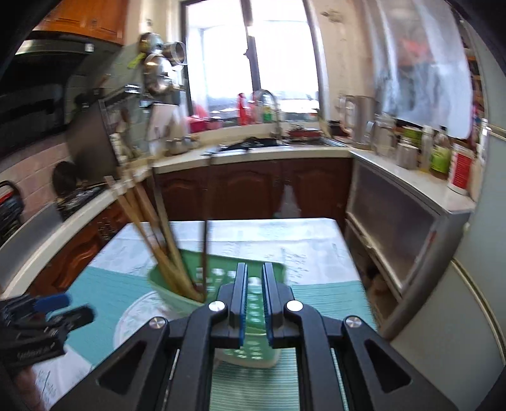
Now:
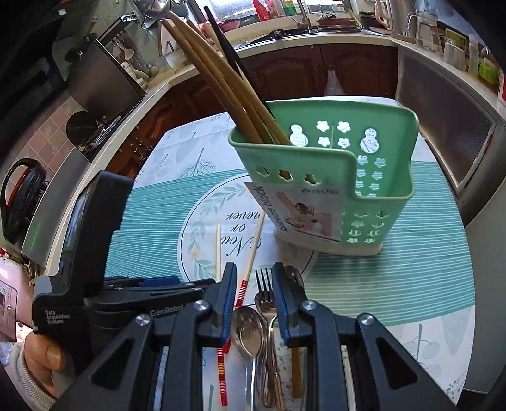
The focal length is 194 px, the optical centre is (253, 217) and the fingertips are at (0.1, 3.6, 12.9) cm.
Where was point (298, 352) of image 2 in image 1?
out of view
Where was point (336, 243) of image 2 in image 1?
[230, 357]
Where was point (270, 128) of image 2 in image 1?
[176, 273]
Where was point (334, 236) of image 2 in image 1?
[222, 352]
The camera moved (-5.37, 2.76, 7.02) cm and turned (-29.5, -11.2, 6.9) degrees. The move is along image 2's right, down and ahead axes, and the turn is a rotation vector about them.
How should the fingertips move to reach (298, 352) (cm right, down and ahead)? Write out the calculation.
In image 1: out of view, so can't triangulate
Estimated depth ≈ 15.2 cm
Right of the camera ≈ 4.3 cm
Down from the camera ≈ 13.1 cm
Offset = (right, down, depth) - fingertips = (4.3, 13.1, 15.2) - (0.1, 3.6, 12.9) = (4.2, 9.5, 2.3) cm
Between the fingers? no
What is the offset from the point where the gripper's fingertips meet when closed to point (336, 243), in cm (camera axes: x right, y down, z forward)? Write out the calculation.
In image 1: (230, 357)
Lens distortion: too large to triangulate
Estimated depth ≈ 17.7 cm
Right of the camera ≈ 8.1 cm
Down from the camera ≈ 2.6 cm
Offset = (right, down, depth) - fingertips = (8.1, 2.6, 17.7) - (0.1, 3.6, 12.9) = (8.0, -1.0, 4.8) cm
Between the fingers? no
